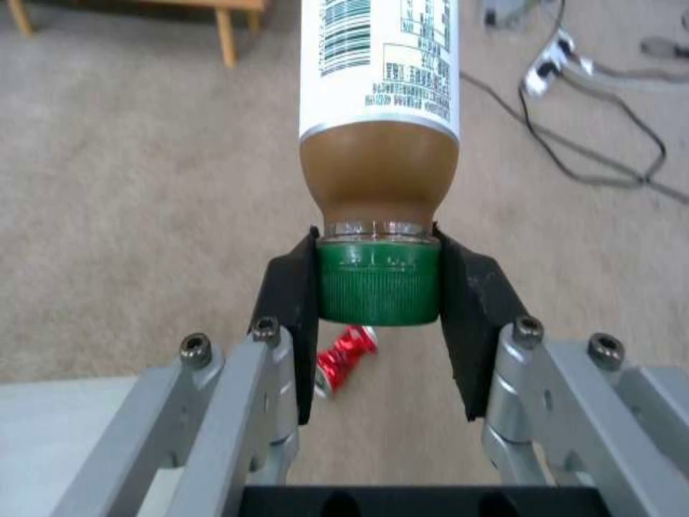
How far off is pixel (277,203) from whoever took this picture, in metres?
0.782 metres

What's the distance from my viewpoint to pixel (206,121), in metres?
0.925 metres

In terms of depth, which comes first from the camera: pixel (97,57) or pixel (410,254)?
pixel (410,254)

